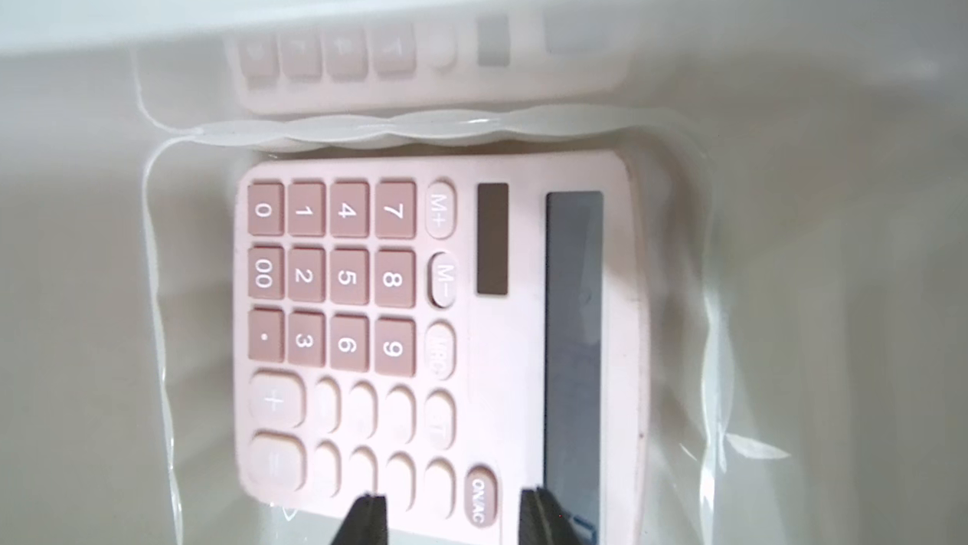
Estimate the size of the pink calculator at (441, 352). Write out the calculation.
Physical span: about 12.0 cm
Edges: (441, 156), (441, 537)
Apparent span = 537 - 156 = 381 px
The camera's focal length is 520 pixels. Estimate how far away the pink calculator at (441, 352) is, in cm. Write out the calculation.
Distance = focal length * physical span / apparent span = 520 * 12.0 / 381 = 16.4 cm
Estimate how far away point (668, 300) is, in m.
0.156
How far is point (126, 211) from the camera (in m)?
0.169
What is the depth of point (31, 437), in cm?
14.3
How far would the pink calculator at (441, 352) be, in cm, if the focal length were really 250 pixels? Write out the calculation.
Distance = focal length * physical span / apparent span = 250 * 12.0 / 381 = 7.9 cm
